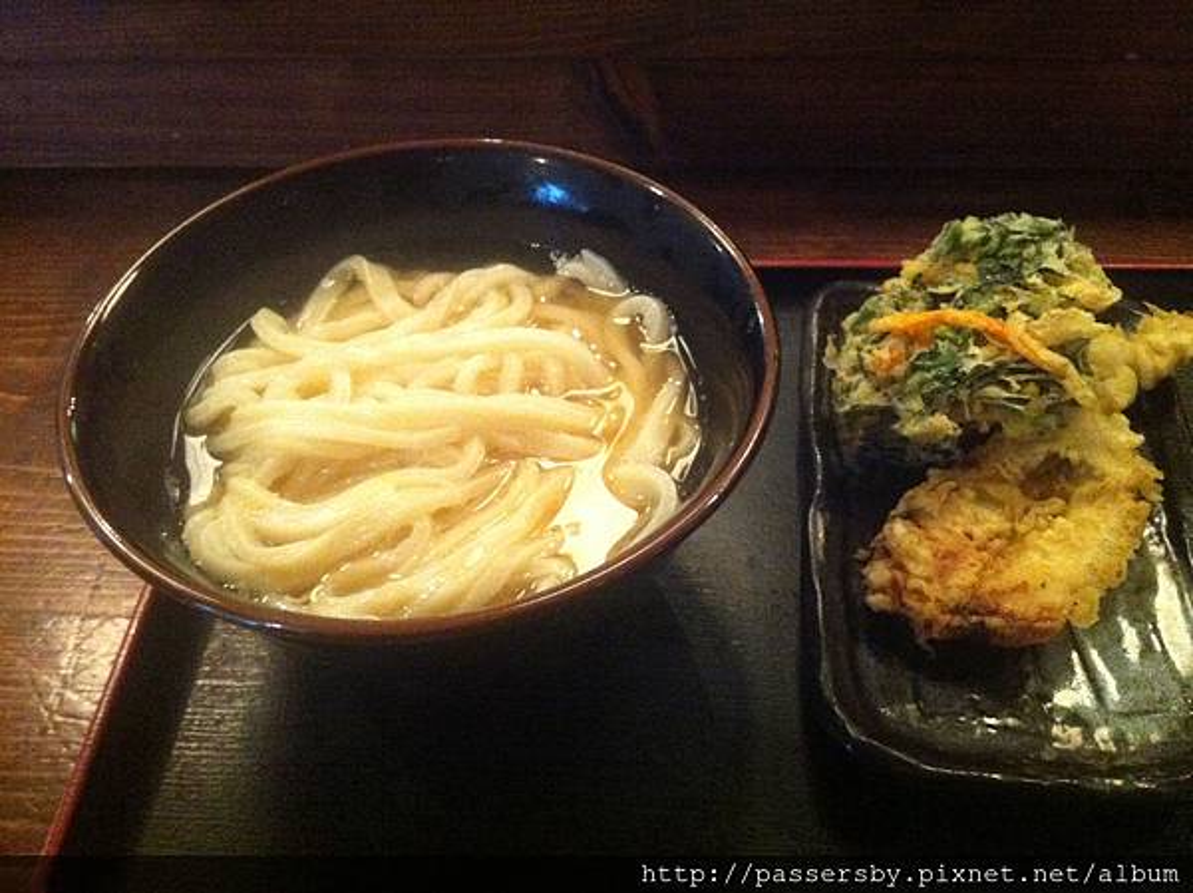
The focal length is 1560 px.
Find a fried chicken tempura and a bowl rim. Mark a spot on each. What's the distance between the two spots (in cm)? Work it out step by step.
Fried chicken tempura: at (1019, 534), depth ≈ 45.9 cm
Bowl rim: at (444, 621), depth ≈ 35.1 cm
Offset across the image ≈ 15.9 cm
Depth offset = 45.9 - 35.1 = 10.8 cm
Total distance = sqrt(offset across the image^2 + depth offset^2) = sqrt(15.9^2 + 10.8^2) = 19.2 cm
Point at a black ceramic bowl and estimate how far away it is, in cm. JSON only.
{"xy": [424, 235], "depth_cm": 47.2}
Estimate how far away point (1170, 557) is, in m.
0.455
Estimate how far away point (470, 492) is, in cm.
41.8
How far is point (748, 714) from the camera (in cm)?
42.5
